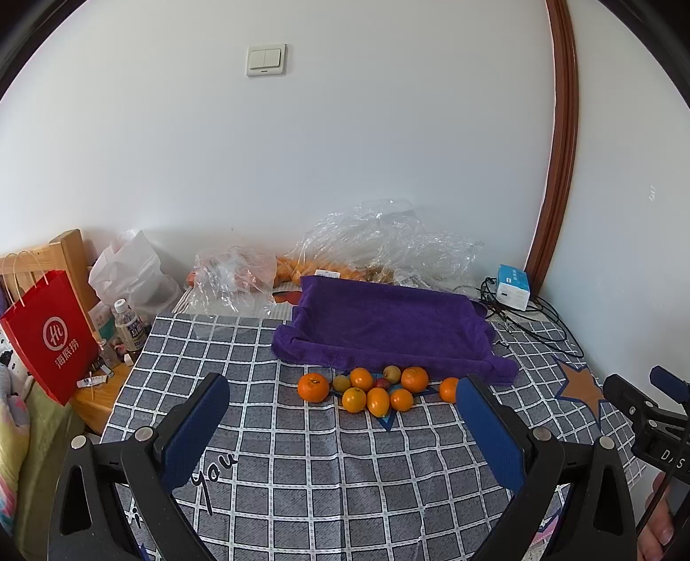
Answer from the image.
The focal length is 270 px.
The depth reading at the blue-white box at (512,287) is 577 mm.
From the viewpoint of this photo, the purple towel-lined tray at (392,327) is 492 mm away.
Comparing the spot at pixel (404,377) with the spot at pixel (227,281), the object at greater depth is the spot at pixel (227,281).
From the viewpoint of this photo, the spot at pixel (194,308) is 447 mm away.
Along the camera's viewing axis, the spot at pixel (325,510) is 208 mm out.
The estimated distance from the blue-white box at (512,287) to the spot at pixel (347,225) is 428 mm.
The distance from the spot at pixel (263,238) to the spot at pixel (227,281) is 187 mm.
